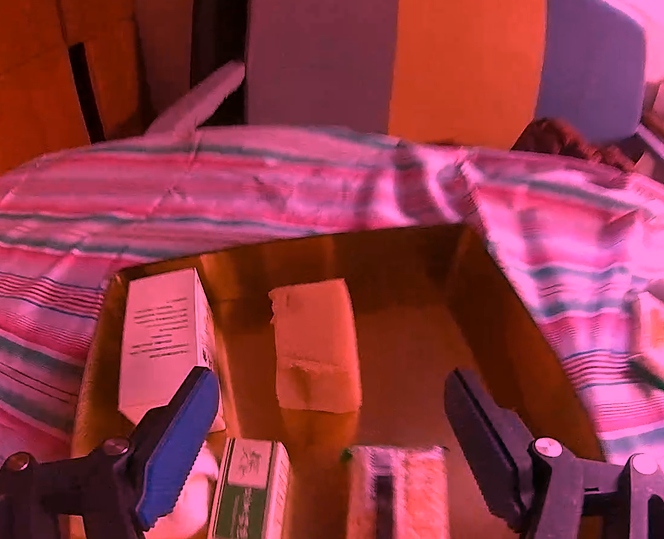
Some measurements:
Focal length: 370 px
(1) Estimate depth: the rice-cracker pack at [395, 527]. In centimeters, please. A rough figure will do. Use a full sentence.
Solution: The z-distance from the camera to the rice-cracker pack at [395, 527] is 15 centimeters.
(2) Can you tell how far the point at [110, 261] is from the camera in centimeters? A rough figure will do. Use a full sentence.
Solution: The camera sees the point at [110, 261] at a depth of 31 centimeters.
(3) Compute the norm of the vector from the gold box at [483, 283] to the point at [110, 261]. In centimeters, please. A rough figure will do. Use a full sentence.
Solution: The straight-line distance between the gold box at [483, 283] and the point at [110, 261] is 33 centimeters.
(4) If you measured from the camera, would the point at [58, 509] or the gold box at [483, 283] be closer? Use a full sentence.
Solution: Weighing the point at [58, 509] against the gold box at [483, 283] for camera distance, the nearer is the point at [58, 509].
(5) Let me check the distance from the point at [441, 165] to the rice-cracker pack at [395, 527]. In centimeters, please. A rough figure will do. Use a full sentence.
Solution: As the crow flies, the point at [441, 165] to the rice-cracker pack at [395, 527] is 37 centimeters.
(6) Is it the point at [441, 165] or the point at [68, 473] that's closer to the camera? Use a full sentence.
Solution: Looking at the point at [441, 165] and the point at [68, 473], the camera sits closer to the point at [68, 473].
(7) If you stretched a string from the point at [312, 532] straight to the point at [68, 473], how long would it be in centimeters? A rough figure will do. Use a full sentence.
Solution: The estimated distance from the point at [68, 473] to the point at [312, 532] is 15 centimeters.
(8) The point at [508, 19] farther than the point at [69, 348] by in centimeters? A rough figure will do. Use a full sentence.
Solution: Subtracting the depth of the point at [69, 348] from that of the point at [508, 19] gives 43 centimeters.
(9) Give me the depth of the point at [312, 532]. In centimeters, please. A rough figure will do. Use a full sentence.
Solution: The scene depth at the point at [312, 532] is 17 centimeters.
